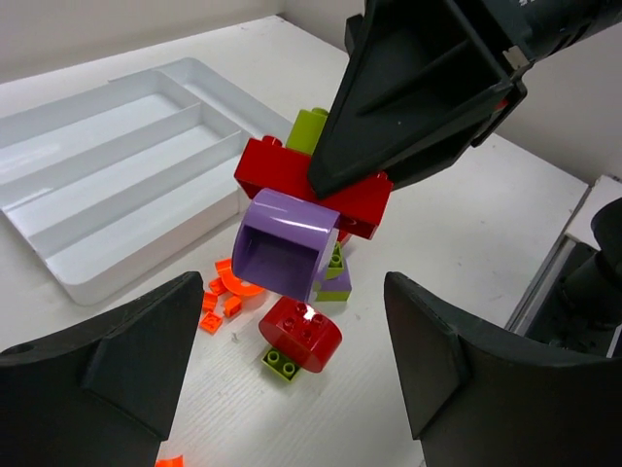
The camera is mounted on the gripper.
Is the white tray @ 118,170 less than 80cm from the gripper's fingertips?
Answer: yes
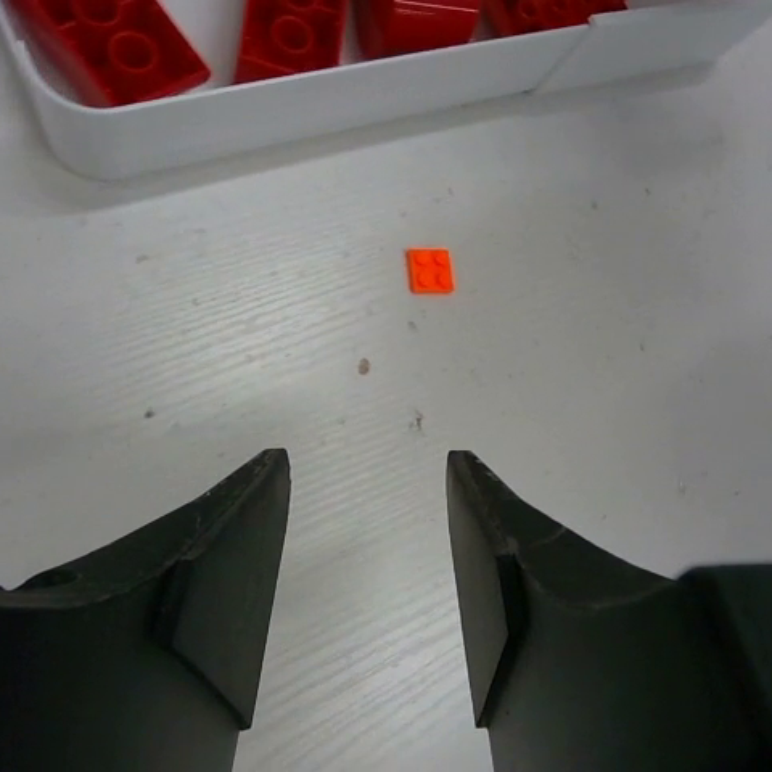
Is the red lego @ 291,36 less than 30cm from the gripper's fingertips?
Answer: yes
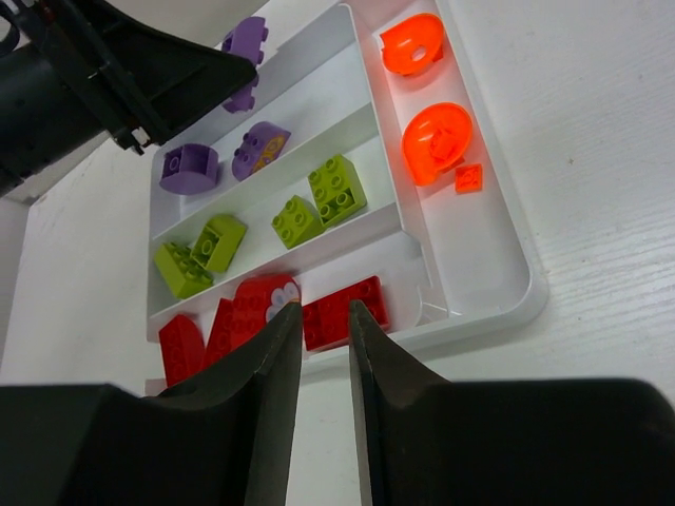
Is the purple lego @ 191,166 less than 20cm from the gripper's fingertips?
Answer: no
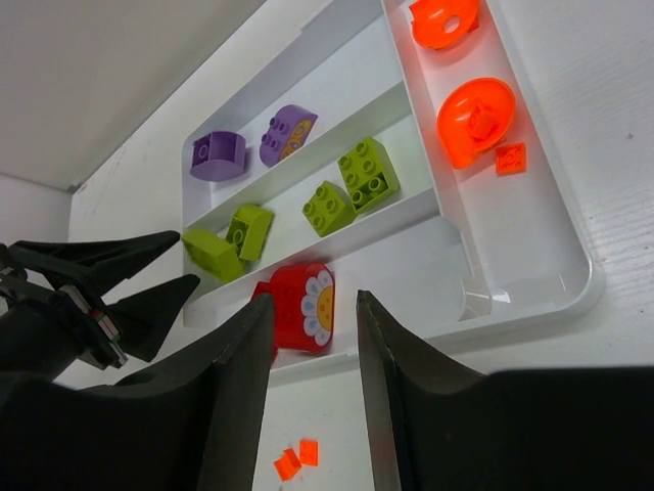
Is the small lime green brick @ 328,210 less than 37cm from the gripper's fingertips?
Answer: yes
